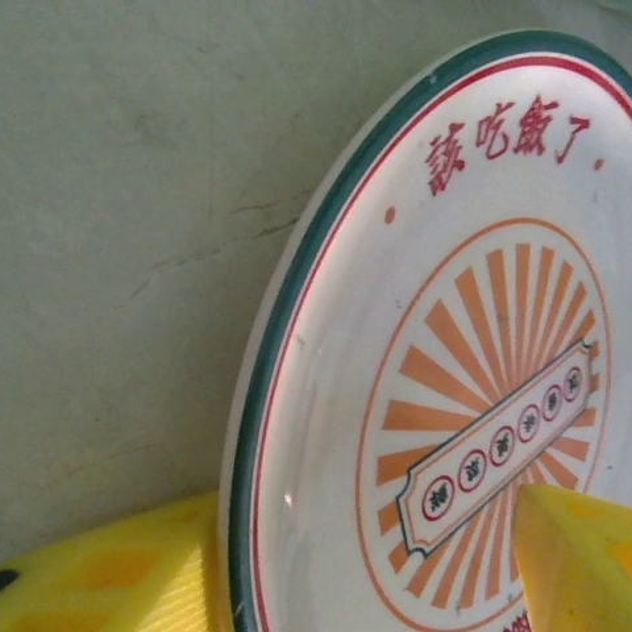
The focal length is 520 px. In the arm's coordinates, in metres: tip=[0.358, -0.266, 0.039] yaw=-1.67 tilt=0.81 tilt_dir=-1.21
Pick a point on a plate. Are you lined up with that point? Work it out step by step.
Plate: pixel (468, 335)
Spot straight below the gripper: (334, 488)
Gap right in the picture ≈ 0.039 m
Gap up in the picture ≈ 0.027 m
Picture right, in the arm's axes = (cos(yaw), sin(yaw)) = (cos(-1.67), sin(-1.67)) = (-0.099, -0.995)
Picture up, in the arm's axes = (-sin(yaw), cos(yaw)) = (0.995, -0.099)
Move = gap right * picture right + gap up * picture up = 0.039 * (-0.099, -0.995) + 0.027 * (0.995, -0.099) = (0.023, -0.041) m
Goal = tip + move = (0.358, -0.266) + (0.023, -0.041) = (0.381, -0.307) m
Length of the move = sqrt(0.023^2 + (-0.041)^2) = 0.047 m
Lined up (within 0.02 m)? 0.047 >= 0.02, so no
